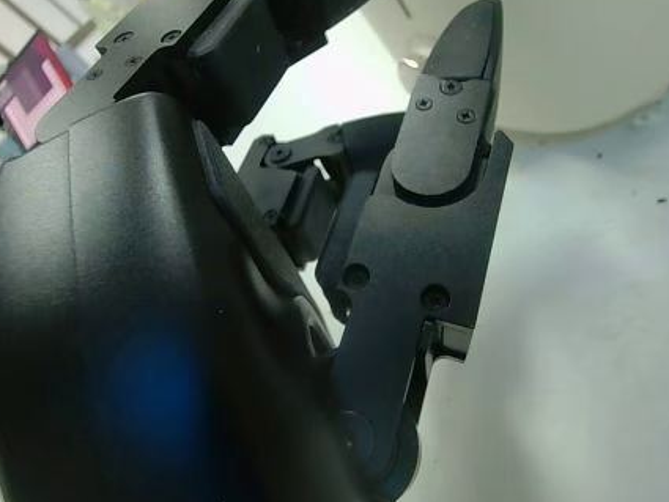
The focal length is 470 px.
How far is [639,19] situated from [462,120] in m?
0.12

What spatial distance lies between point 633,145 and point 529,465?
0.11m

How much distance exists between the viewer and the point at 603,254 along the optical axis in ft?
0.46

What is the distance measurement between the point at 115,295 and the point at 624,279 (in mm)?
135

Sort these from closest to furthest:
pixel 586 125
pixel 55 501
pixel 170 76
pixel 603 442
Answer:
pixel 55 501 → pixel 170 76 → pixel 603 442 → pixel 586 125

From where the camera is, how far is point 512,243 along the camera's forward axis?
16.3 centimetres

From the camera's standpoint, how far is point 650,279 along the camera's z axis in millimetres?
127

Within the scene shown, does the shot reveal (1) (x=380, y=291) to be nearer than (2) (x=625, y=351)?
Yes

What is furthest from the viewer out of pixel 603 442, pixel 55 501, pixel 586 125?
pixel 586 125

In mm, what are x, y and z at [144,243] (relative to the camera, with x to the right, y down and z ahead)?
(-18, -1, 46)

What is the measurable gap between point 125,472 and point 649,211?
0.15m

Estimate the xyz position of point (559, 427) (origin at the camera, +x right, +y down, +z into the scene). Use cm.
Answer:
(5.8, 4.5, 12.3)

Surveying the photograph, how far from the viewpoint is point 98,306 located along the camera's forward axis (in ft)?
0.14

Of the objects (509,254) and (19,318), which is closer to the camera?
(19,318)

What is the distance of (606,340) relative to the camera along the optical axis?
0.13m

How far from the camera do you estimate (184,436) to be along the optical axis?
0.04 meters

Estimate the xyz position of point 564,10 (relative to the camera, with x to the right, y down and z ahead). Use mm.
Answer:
(69, -72, 135)

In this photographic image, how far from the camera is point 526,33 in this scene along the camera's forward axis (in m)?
0.14

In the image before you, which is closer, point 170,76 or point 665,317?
point 170,76

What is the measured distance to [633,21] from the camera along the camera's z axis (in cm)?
13.7

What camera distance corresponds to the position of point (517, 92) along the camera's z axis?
16.3cm

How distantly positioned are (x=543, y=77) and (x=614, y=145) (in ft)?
0.11

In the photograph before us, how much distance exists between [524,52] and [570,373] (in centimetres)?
10.0
